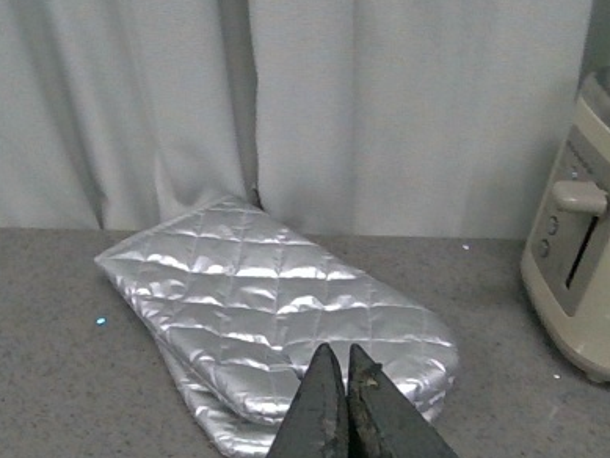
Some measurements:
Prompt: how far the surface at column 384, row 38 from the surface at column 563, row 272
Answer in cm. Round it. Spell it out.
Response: Twenty-three centimetres.

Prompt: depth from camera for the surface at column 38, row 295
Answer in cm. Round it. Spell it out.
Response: Fifty-one centimetres.

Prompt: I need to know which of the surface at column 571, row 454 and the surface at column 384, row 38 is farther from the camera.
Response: The surface at column 384, row 38.

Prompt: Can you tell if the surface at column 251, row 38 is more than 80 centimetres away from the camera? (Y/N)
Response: N.

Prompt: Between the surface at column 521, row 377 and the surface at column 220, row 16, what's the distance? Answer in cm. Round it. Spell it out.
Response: Thirty-five centimetres.

